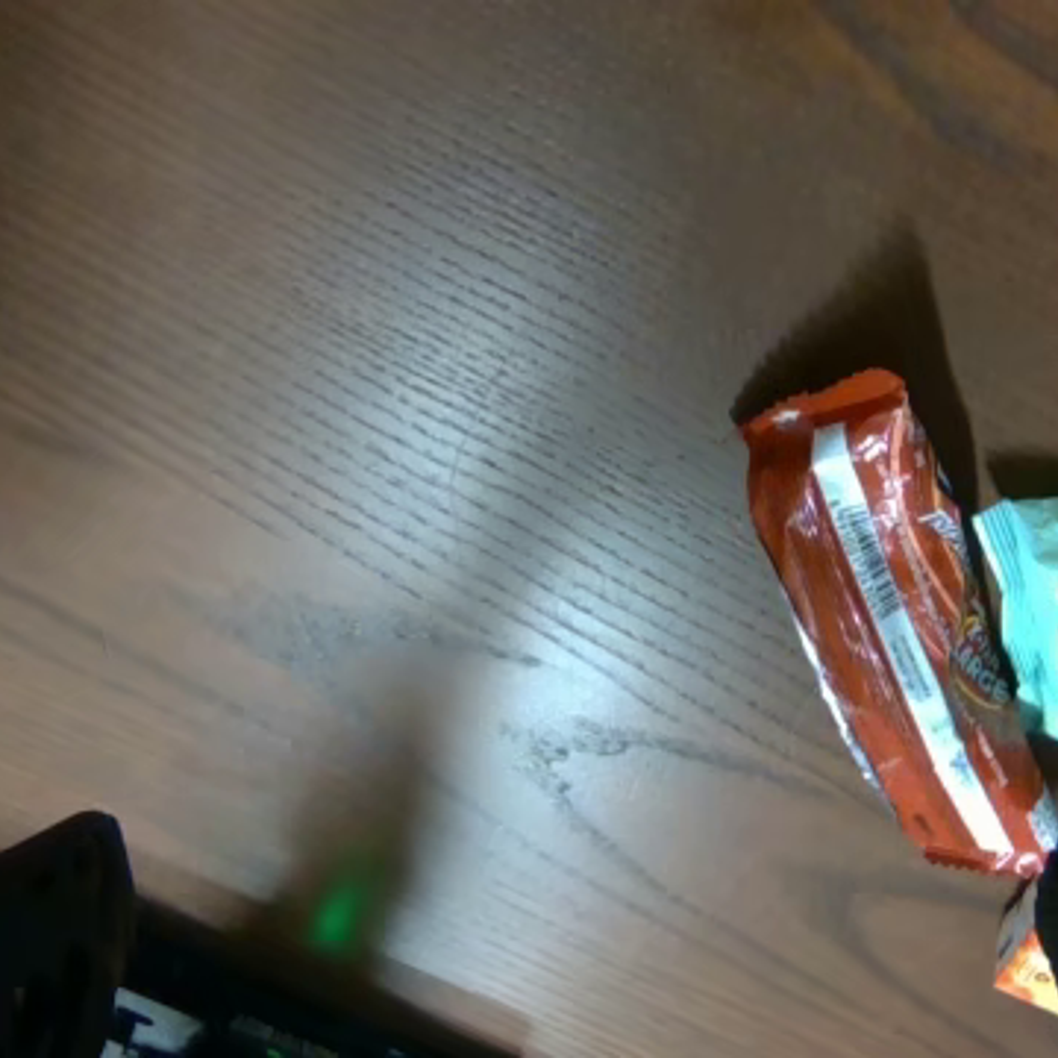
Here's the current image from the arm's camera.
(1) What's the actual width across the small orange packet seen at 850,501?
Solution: 5.0 cm
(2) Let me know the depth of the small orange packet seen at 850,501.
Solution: 23.2 cm
